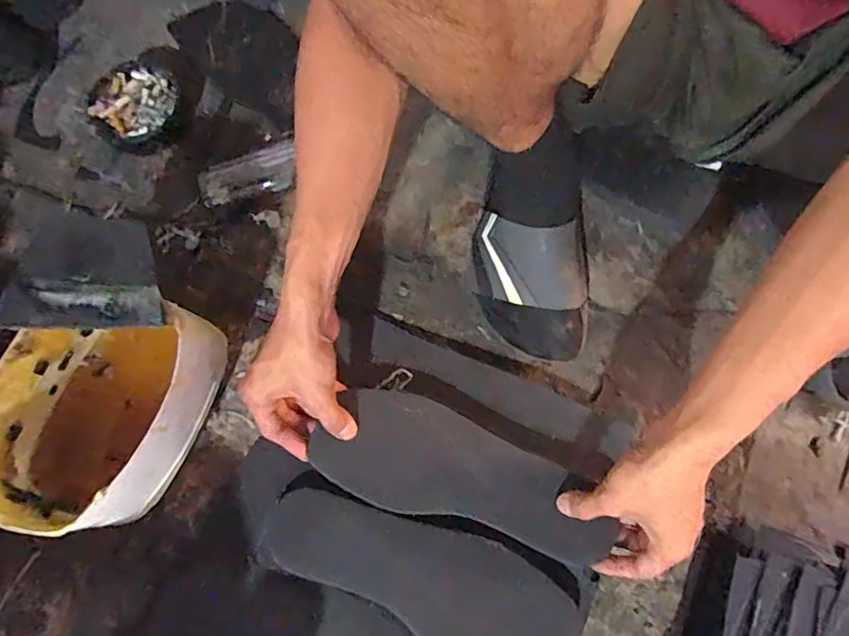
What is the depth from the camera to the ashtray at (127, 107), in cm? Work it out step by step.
Edge pixels: (86, 107), (179, 106)
Real size across the view ≈ 10.3 cm
Apparent size = √((179 - 86)² + (107 - 106)²) = 93 px
Focal length ≈ 560 px
Depth = focal length × real size / apparent size = 560 × 10.3 / 93 = 62.0 cm
